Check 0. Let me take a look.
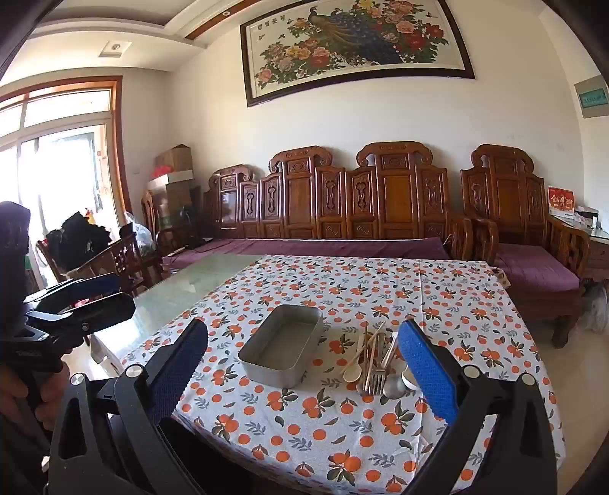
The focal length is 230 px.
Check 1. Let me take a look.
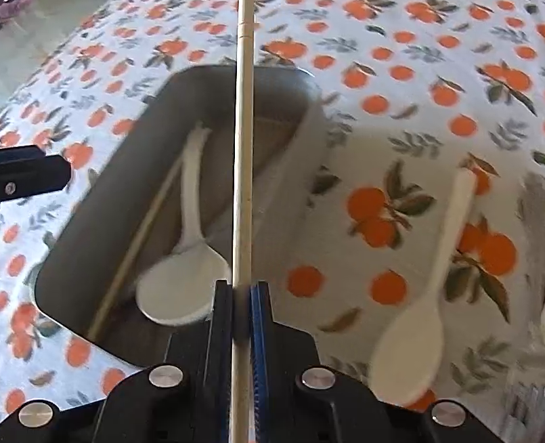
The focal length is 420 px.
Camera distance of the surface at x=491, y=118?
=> 27.5 centimeters
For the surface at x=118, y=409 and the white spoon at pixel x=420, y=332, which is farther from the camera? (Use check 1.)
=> the white spoon at pixel x=420, y=332
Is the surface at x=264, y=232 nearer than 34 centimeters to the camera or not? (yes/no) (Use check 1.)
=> yes
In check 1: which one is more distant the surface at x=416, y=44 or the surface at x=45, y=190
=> the surface at x=416, y=44
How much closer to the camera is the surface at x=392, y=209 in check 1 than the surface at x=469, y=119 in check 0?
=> 82.7 centimeters
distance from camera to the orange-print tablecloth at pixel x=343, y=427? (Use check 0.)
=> 29.7 centimeters
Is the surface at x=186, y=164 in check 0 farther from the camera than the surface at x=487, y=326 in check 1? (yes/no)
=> yes
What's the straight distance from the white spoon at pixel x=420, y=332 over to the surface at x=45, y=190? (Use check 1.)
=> 20.4 centimeters
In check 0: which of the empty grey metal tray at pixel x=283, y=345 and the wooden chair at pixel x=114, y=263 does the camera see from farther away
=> the wooden chair
